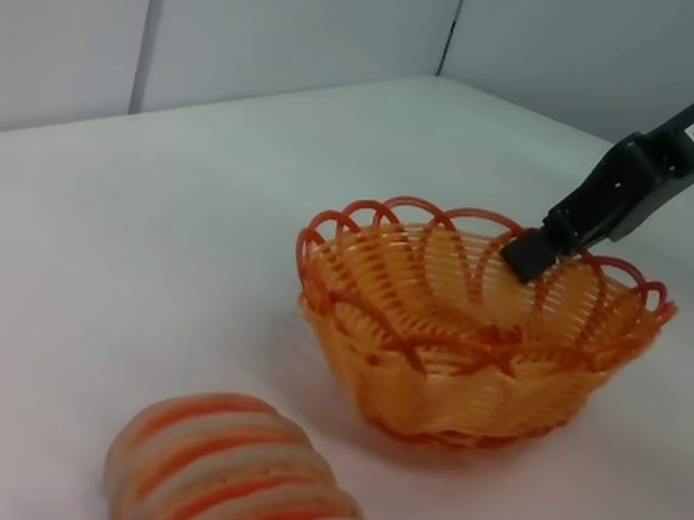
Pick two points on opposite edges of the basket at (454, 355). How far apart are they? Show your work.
True size: about 12.3 cm
Edge pixels: (300, 299), (631, 359)
Apparent size = sqrt((631 - 300)^2 + (359 - 299)^2) = 336 px
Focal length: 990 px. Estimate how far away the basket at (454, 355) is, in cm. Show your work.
Depth = focal length * true size / apparent size = 990 * 12.3 / 336 = 36.2 cm
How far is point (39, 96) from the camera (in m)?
0.548
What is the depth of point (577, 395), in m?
0.357
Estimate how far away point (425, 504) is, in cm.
32.6
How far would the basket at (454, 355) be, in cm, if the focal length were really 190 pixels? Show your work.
Depth = focal length * true size / apparent size = 190 * 12.3 / 336 = 7.0 cm
